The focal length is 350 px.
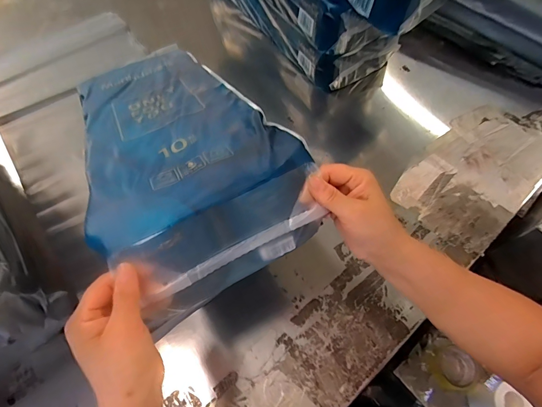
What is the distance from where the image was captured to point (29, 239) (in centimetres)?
67.1

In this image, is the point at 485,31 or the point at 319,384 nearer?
the point at 319,384

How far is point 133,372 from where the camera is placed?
0.891ft

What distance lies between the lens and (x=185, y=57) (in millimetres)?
667

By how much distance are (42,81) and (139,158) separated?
54.3cm

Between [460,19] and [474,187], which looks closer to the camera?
[474,187]

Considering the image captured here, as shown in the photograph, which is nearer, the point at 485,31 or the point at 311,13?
the point at 311,13

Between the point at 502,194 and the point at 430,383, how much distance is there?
0.47 m

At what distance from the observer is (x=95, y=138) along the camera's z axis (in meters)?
0.48

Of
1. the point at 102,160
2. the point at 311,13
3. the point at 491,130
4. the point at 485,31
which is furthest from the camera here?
the point at 485,31

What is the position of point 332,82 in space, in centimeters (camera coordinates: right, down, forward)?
(13.9, -27.3, 78.8)

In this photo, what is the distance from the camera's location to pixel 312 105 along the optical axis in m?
0.88

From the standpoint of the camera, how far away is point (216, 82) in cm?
55.2

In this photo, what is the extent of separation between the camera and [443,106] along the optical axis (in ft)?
2.70

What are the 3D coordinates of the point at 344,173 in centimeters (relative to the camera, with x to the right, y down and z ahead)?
(7.1, -2.9, 33.5)

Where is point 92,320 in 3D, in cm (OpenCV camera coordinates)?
(-14.2, 9.2, 27.7)

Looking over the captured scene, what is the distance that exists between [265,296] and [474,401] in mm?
581

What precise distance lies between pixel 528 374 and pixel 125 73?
2.387 feet

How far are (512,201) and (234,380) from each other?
639 millimetres

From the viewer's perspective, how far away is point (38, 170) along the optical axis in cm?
68.9

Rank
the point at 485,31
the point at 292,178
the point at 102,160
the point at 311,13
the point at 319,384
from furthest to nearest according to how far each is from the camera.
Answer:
the point at 485,31
the point at 311,13
the point at 319,384
the point at 102,160
the point at 292,178

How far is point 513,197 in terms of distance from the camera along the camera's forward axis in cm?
71.6

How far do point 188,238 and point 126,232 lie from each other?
52 millimetres
